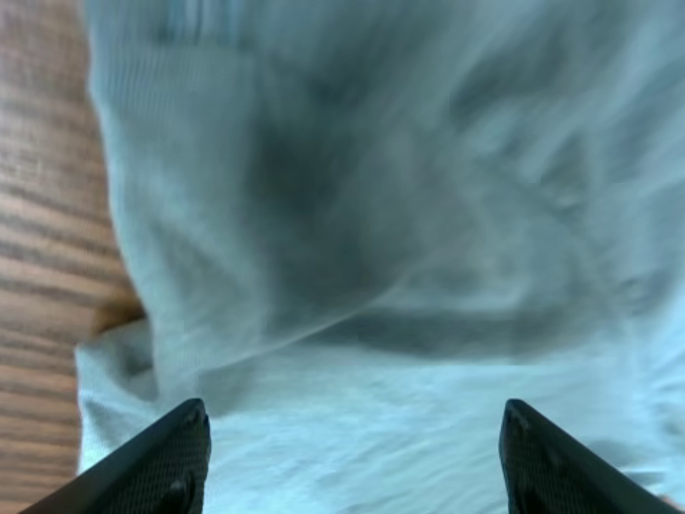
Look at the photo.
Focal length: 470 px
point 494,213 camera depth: 9 cm
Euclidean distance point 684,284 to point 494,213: 7 cm
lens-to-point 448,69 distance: 7 cm
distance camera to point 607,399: 14 cm
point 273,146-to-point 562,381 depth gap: 6 cm
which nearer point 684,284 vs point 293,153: point 293,153
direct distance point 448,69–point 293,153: 3 cm
